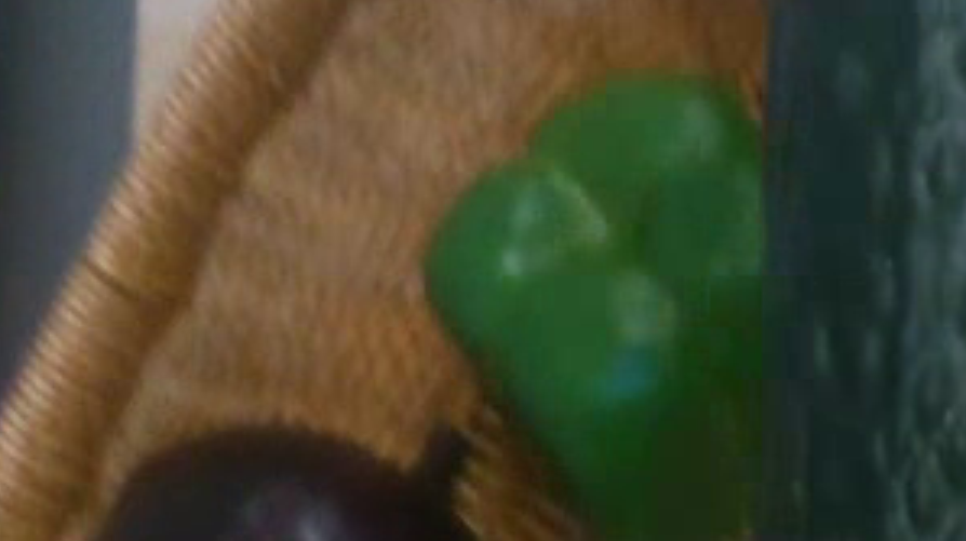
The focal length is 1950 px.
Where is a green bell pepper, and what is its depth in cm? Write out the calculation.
Pixel: (594, 273)
Edges: (593, 89), (593, 529)
Size in the image = 529 - 89 = 440 px
Real size ≈ 7.3 cm
Distance = focal length × real size / size in the image = 1950 × 7.3 / 440 = 32.4 cm
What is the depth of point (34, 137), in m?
0.672
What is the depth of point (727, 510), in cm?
34.3
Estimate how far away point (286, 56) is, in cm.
35.5
